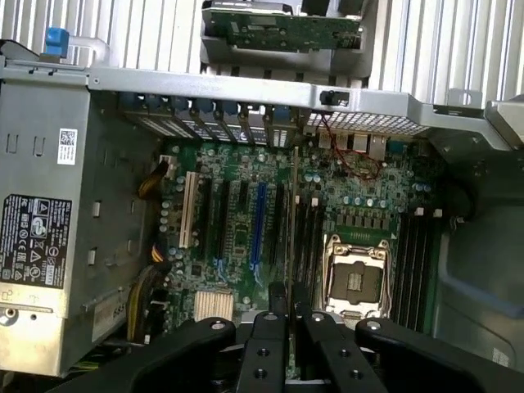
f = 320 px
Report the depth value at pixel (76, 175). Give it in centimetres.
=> 22.9 cm.
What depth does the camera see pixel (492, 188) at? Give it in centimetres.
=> 28.4 cm.
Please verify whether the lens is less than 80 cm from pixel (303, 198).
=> Yes.
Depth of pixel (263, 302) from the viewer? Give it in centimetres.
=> 37.0 cm.
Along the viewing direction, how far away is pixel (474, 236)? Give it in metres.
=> 0.310 m.
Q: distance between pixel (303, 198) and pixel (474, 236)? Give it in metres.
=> 0.172 m.
